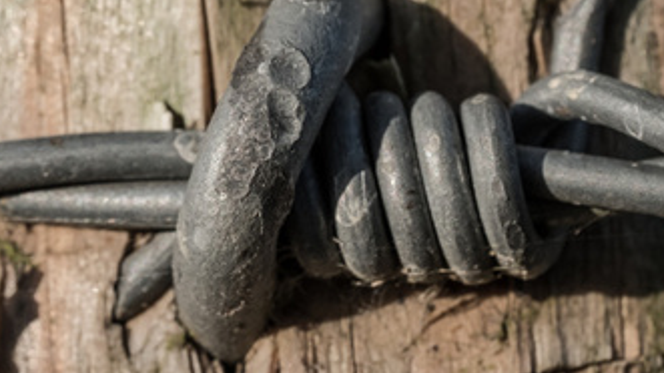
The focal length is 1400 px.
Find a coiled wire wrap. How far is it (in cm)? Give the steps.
Pixel: (418, 195)
Endpoints: (299, 181), (562, 231)
Span in the image = sqrt((562 - 299)^2 + (231 - 181)^2) = 268 px
Actual span: about 1.2 cm
Distance from the camera = focal length * actual span / span in the image = 1400 * 1.2 / 268 = 6.3 cm
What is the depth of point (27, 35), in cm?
7.0
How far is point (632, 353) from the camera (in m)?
0.069
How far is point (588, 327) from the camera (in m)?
0.069
